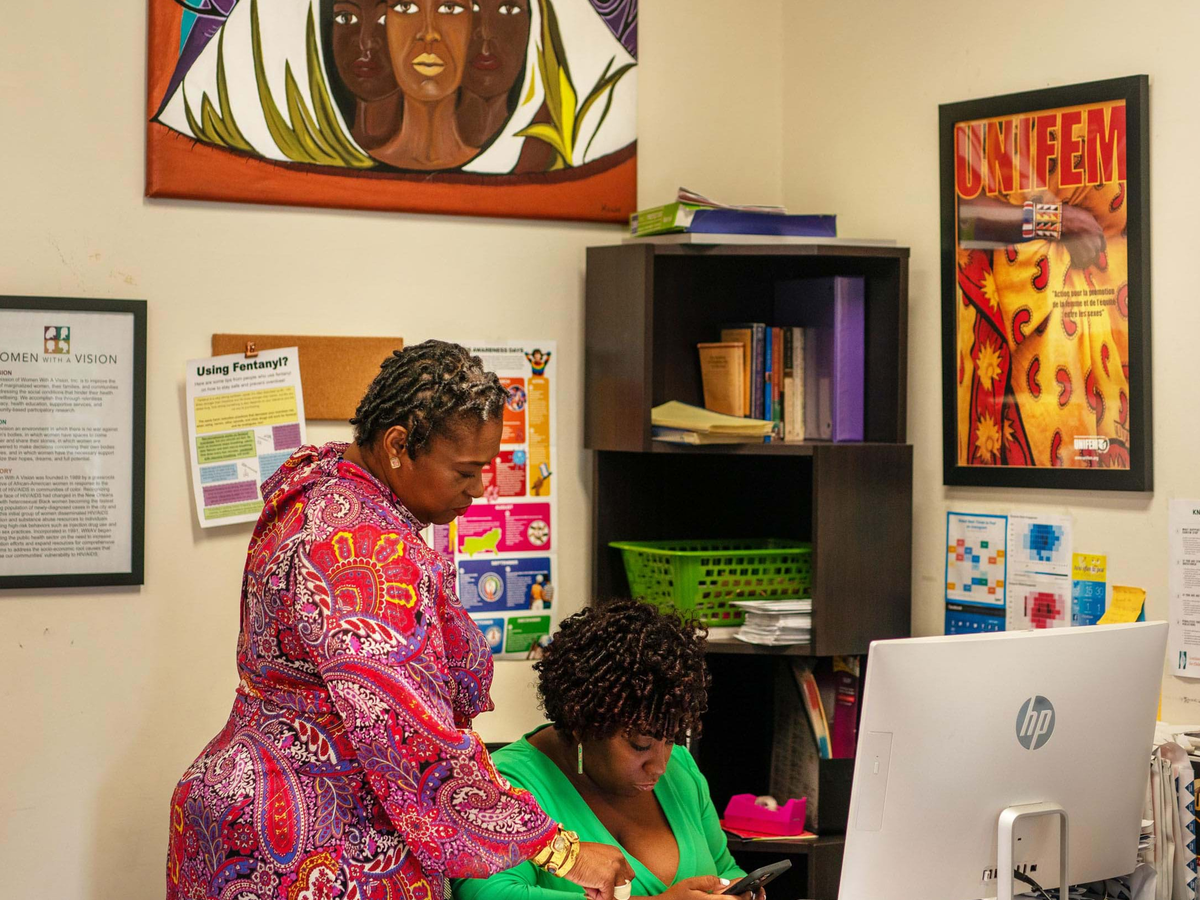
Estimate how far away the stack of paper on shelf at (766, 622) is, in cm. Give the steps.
Edge pixels: (732, 604), (812, 601)
True span ≈ 14.6 cm
Span in pixels = √((812 - 732)² + (604 - 601)²) = 80 px
Focal length ≈ 1670 px
Distance from the camera = focal length × true span / span in pixels = 1670 × 14.6 / 80 = 304.8 cm
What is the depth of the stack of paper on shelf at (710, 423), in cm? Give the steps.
Edge pixels: (650, 417), (771, 431)
True span ≈ 22.5 cm
Span in pixels = √((771 - 650)² + (431 - 417)²) = 122 px
Distance from the camera = focal length × true span / span in pixels = 1670 × 22.5 / 122 = 308.0 cm
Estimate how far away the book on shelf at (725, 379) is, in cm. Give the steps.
Edge pixels: (722, 341), (727, 415)
True span ≈ 14.3 cm
Span in pixels = √((727 - 722)² + (415 - 341)²) = 74 px
Distance from the camera = focal length × true span / span in pixels = 1670 × 14.3 / 74 = 322.7 cm
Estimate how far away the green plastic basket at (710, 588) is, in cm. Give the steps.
Edge pixels: (628, 584), (811, 581)
True span ≈ 34.3 cm
Span in pixels = √((811 - 628)² + (584 - 581)²) = 183 px
Distance from the camera = focal length × true span / span in pixels = 1670 × 34.3 / 183 = 313.0 cm
